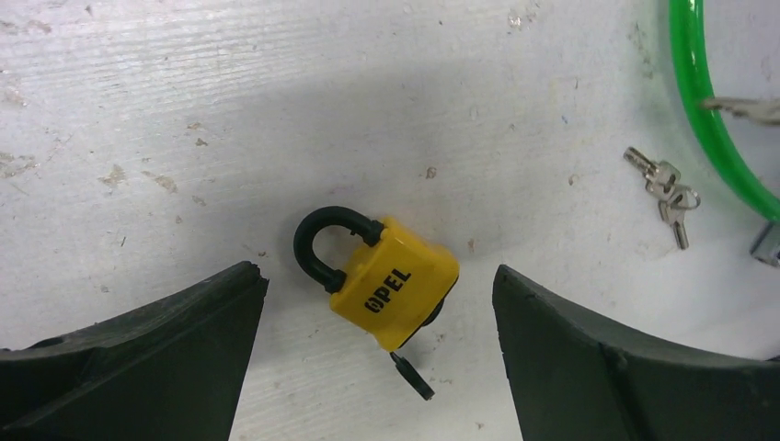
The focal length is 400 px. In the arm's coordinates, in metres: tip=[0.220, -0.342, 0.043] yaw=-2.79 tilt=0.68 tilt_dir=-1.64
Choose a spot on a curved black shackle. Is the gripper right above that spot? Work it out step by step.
Curved black shackle: at (328, 216)
Where the gripper would land: (366, 259)
Gap right in the picture ≈ -0.012 m
Gap up in the picture ≈ 0.016 m
Picture right, in the arm's axes = (cos(yaw), sin(yaw)) = (cos(-2.79), sin(-2.79)) = (-0.939, -0.344)
Picture up, in the arm's axes = (-sin(yaw), cos(yaw)) = (0.344, -0.939)
Move = gap right × picture right + gap up × picture up = -0.012 × (-0.939, -0.344) + 0.016 × (0.344, -0.939) = (0.017, -0.011) m
Target = tip + move = (0.220, -0.342) + (0.017, -0.011) = (0.237, -0.353) m
Length of the move = √(0.017² + (-0.011)²) = 0.02025 m
Lined up (within 0.02 m)? 0.02025 ≥ 0.02, so no
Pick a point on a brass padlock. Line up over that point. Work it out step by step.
Brass padlock: at (394, 285)
Where the gripper would land: (366, 259)
Gap right in the picture ≈ 0.010 m
Gap up in the picture ≈ -0.010 m
Picture right, in the arm's axes = (cos(yaw), sin(yaw)) = (cos(-2.79), sin(-2.79)) = (-0.939, -0.344)
Picture up, in the arm's axes = (-sin(yaw), cos(yaw)) = (0.344, -0.939)
Move = gap right × picture right + gap up × picture up = 0.010 × (-0.939, -0.344) + (-0.010) × (0.344, -0.939) = (-0.013, 0.006) m
Target = tip + move = (0.220, -0.342) + (-0.013, 0.006) = (0.207, -0.336) m
Length of the move = √((-0.013)² + 0.006²) = 0.014 m
Already lined up (within 0.02 m)? 0.014 < 0.02, so yes
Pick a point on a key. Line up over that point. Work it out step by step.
Key: at (661, 175)
Where the gripper would land: (366, 259)
Gap right in the picture ≈ 0.169 m
Gap up in the picture ≈ 0.025 m
Picture right, in the arm's axes = (cos(yaw), sin(yaw)) = (cos(-2.79), sin(-2.79)) = (-0.939, -0.344)
Picture up, in the arm's axes = (-sin(yaw), cos(yaw)) = (0.344, -0.939)
Move = gap right × picture right + gap up × picture up = 0.169 × (-0.939, -0.344) + 0.025 × (0.344, -0.939) = (-0.150, -0.082) m
Target = tip + move = (0.220, -0.342) + (-0.150, -0.082) = (0.070, -0.424) m
Length of the move = √((-0.150)² + (-0.082)²) = 0.171 m
Already lined up (within 0.02 m)? 0.171 ≥ 0.02, so no
